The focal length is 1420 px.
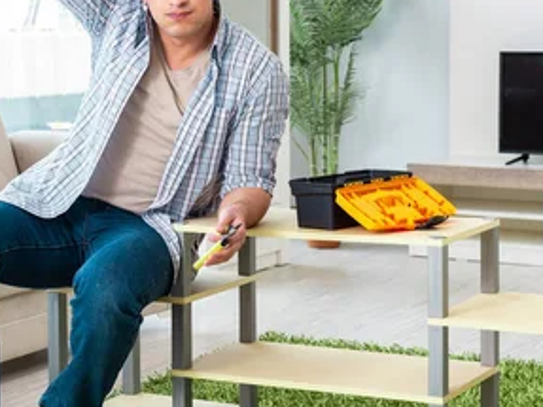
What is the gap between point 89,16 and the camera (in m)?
3.34

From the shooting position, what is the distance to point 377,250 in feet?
21.2

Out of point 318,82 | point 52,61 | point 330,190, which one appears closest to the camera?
point 330,190

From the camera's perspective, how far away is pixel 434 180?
6.19 metres

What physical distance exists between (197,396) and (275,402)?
22 centimetres

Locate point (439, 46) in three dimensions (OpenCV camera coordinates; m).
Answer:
(0.81, -0.76, 6.86)

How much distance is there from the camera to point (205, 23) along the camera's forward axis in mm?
3270

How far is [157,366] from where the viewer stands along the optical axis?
13.8 feet

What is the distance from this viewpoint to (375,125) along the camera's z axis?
23.2 ft

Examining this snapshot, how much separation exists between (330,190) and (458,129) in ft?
11.8

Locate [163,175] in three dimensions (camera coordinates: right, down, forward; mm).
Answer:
(-247, -65, 3270)

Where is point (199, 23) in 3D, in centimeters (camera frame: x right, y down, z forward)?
(-16, -41, 324)

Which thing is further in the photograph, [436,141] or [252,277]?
[436,141]

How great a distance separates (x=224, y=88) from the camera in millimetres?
3257

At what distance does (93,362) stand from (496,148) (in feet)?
12.2

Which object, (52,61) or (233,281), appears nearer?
(233,281)

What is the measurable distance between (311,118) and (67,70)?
1.35 m

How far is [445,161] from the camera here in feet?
20.6

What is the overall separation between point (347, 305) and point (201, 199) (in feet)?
6.16

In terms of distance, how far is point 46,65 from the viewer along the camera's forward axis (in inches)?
225

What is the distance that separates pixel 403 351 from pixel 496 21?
2.58 m

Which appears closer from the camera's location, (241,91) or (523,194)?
(241,91)

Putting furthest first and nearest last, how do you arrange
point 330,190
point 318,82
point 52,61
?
point 318,82 → point 52,61 → point 330,190
